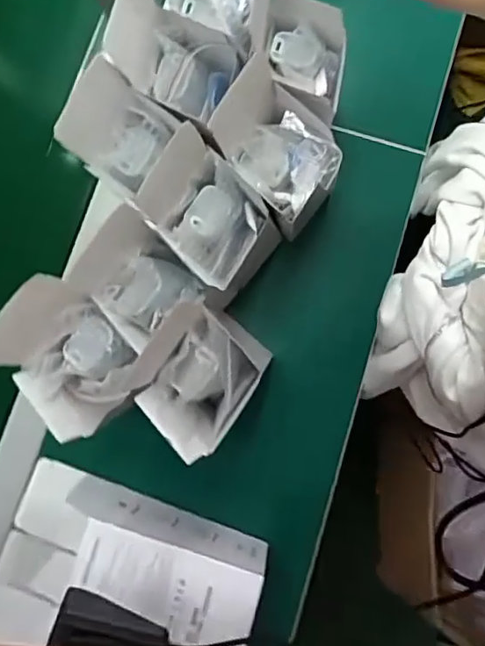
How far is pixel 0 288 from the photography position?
31.26 inches

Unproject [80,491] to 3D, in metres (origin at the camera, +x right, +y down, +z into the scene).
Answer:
(-0.150, 0.149, 0.572)

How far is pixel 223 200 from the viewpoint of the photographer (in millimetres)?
452

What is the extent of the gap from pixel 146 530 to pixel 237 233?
0.28m

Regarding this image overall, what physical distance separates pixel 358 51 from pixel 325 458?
18.93 inches

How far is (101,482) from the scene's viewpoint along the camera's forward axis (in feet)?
2.00

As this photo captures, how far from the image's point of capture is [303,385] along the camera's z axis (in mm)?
626

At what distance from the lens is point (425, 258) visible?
449 millimetres

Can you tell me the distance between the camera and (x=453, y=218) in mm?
433

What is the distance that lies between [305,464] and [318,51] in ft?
1.38

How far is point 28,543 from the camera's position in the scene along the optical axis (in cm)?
62.3

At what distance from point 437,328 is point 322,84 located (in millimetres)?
223

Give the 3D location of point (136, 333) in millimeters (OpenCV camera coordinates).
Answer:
(-78, 3, 431)

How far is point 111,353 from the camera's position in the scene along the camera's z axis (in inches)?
17.73

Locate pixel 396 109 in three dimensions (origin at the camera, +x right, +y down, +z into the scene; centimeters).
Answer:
(20.6, -28.8, 69.6)

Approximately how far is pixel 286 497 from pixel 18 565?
26.9 cm

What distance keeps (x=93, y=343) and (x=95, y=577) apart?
231 mm

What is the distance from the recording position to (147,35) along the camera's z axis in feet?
1.35
